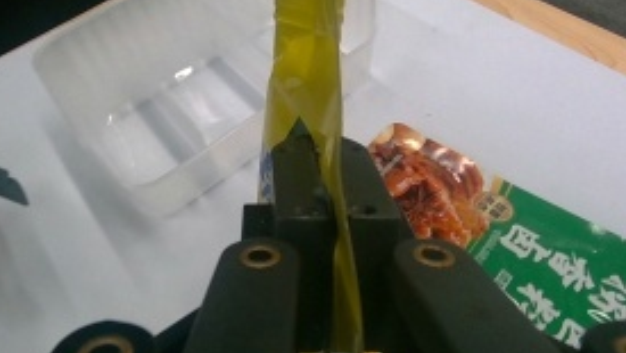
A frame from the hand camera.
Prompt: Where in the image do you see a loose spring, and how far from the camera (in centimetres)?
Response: Can't see any loose spring.

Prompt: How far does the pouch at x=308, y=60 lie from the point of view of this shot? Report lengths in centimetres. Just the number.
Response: 11.1

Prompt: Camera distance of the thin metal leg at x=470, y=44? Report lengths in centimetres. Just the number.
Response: No thin metal leg in view.

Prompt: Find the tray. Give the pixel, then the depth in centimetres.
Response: x=180, y=103, 42.1 cm

